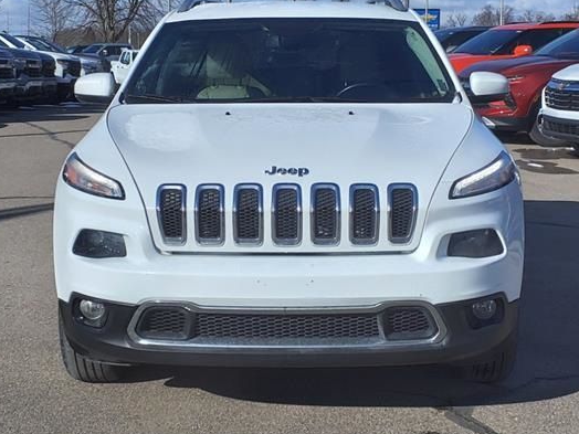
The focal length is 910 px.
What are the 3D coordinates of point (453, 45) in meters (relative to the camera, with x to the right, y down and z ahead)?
(3.74, -3.91, 20.78)

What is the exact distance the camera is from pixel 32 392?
4.23 meters

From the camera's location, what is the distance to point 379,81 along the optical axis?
4.95 m

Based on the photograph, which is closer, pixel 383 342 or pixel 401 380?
pixel 383 342

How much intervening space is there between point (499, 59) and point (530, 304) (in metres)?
9.19

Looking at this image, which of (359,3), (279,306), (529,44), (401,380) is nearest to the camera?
(279,306)

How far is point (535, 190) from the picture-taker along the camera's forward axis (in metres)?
9.41

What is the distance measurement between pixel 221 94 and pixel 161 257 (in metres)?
1.56

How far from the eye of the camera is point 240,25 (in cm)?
529

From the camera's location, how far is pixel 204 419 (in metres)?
3.97

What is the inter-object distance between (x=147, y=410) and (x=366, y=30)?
8.31 feet

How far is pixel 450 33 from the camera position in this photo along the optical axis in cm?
2119

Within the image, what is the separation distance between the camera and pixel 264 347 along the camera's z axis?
3.54 meters

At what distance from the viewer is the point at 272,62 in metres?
5.10

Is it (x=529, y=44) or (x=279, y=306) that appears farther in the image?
(x=529, y=44)

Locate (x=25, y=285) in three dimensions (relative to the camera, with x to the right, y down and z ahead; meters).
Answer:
(-1.73, 0.45, 5.99)

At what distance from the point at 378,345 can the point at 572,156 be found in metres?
9.31

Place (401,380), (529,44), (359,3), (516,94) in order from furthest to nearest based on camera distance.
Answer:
(529,44), (516,94), (359,3), (401,380)

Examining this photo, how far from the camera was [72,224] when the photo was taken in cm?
368

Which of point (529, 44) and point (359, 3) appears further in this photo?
point (529, 44)

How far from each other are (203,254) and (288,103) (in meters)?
1.36

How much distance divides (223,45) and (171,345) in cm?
220

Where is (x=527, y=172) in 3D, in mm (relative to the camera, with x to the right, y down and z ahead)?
(2772, -515, 10633)
